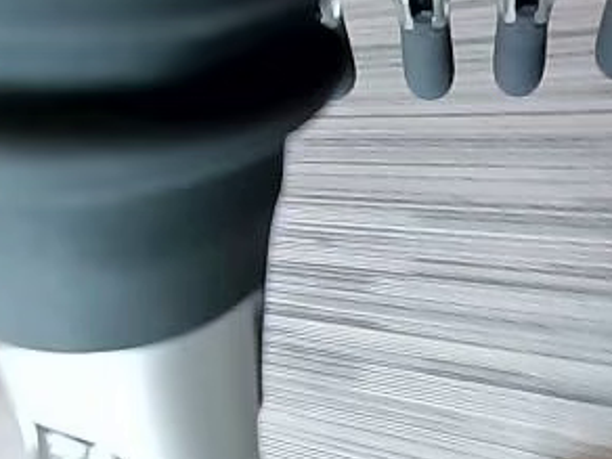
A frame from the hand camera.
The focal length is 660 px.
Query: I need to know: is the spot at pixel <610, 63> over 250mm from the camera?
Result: no
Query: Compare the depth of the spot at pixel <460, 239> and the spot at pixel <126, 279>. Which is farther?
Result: spot at pixel <460, 239>
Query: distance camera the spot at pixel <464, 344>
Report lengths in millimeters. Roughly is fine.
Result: 661
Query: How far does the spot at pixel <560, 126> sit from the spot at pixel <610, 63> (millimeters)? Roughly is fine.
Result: 507
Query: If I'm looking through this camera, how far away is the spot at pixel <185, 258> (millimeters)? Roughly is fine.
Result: 68
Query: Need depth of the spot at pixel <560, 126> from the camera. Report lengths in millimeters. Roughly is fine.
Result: 656
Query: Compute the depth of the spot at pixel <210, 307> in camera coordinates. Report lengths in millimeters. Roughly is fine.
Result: 76
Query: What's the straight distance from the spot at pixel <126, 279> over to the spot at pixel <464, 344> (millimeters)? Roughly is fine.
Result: 631
